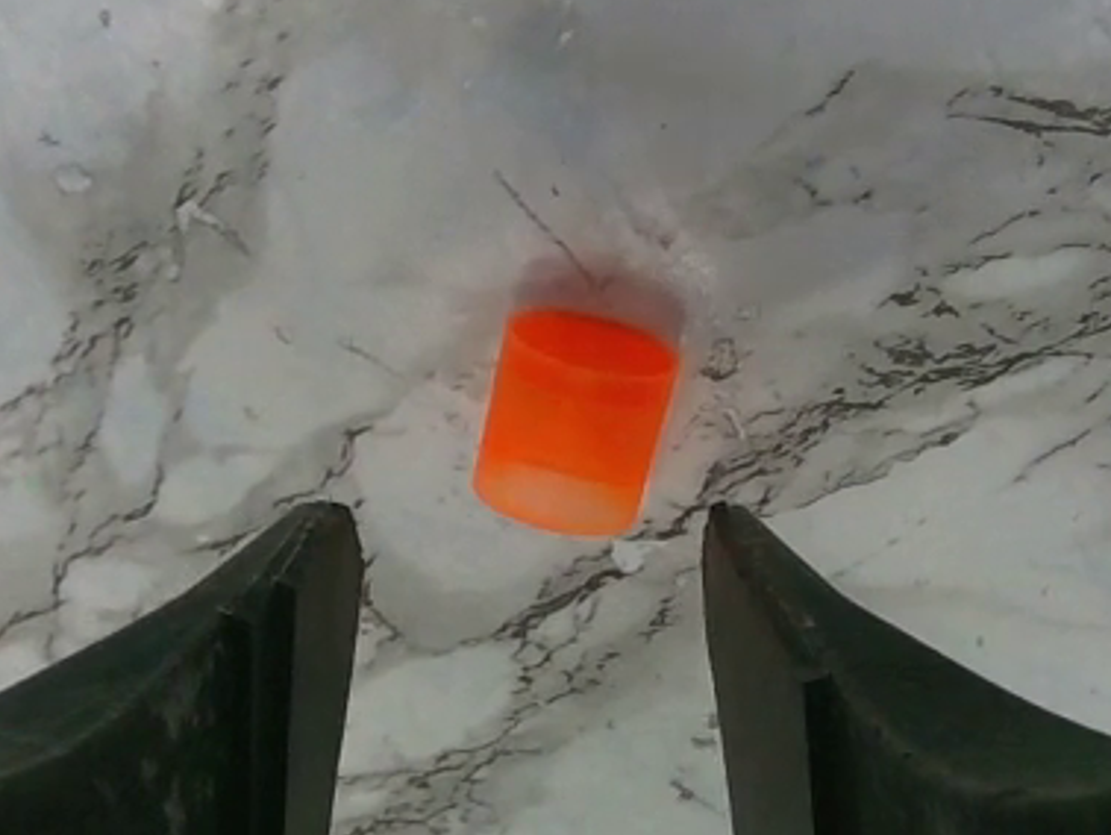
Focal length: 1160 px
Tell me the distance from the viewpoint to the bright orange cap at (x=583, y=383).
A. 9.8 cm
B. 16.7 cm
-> B
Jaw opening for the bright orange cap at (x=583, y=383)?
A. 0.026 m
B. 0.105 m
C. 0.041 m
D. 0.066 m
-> A
